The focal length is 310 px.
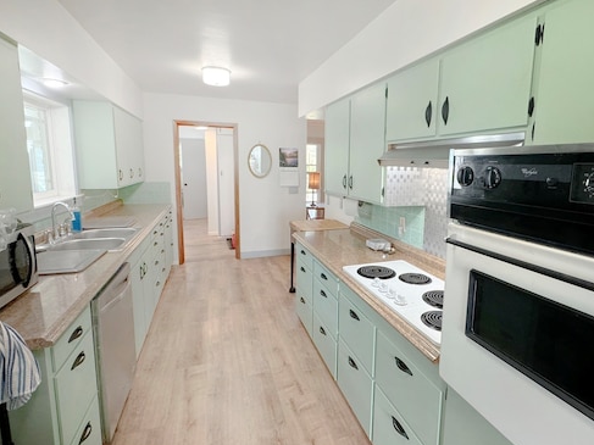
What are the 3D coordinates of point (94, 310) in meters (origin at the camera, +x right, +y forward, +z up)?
(-1.01, 1.73, -0.43)

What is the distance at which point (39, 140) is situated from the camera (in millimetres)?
3032

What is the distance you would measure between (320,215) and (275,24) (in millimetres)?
4410

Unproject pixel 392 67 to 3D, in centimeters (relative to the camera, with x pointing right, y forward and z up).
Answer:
(57, 174, 92)

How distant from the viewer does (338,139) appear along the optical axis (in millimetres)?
2618

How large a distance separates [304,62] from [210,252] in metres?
3.65

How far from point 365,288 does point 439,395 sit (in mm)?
622

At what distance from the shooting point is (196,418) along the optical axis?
6.76 ft

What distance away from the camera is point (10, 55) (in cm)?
160

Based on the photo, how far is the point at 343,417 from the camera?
1.99 metres

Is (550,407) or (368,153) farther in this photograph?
(368,153)

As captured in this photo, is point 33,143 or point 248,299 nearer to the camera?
point 33,143

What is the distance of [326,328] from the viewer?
232 centimetres

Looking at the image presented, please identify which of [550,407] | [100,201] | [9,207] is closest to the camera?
[550,407]

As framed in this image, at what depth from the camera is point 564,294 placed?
2.03 ft

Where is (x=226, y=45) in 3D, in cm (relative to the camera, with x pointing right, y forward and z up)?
(-56, 254, 145)

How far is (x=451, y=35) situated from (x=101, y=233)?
119 inches

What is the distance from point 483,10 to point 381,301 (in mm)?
1316

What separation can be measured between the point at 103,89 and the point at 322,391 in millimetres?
3016

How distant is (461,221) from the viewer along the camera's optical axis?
3.00ft

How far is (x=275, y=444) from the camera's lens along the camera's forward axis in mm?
1854

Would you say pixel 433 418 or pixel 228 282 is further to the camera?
pixel 228 282

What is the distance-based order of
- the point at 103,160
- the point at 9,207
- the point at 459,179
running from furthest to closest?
the point at 103,160, the point at 9,207, the point at 459,179
